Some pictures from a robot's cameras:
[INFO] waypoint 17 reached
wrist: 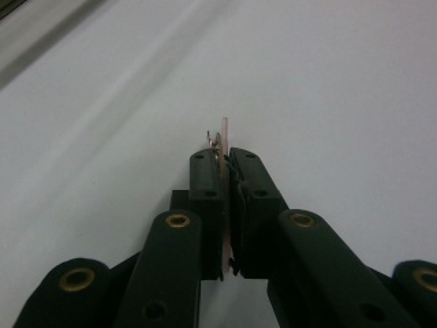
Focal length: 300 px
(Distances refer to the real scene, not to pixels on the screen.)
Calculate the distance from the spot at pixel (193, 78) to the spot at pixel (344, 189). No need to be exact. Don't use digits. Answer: eight centimetres
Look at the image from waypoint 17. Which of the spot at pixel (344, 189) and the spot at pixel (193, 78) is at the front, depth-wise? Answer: the spot at pixel (344, 189)
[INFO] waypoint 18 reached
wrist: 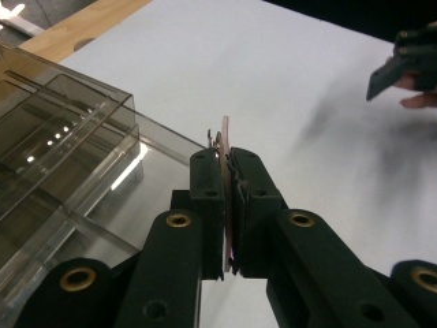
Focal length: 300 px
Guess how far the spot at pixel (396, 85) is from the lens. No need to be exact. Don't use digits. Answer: thirty centimetres
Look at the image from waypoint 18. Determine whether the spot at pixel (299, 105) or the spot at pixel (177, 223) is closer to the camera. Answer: the spot at pixel (177, 223)
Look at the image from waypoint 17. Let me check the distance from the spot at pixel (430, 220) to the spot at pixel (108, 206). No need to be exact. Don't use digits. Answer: twelve centimetres
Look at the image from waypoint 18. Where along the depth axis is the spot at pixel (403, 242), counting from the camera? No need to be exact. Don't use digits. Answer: twenty-eight centimetres
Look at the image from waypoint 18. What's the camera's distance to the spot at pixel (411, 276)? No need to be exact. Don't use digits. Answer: six centimetres
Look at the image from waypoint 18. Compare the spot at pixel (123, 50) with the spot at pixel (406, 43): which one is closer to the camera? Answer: the spot at pixel (406, 43)
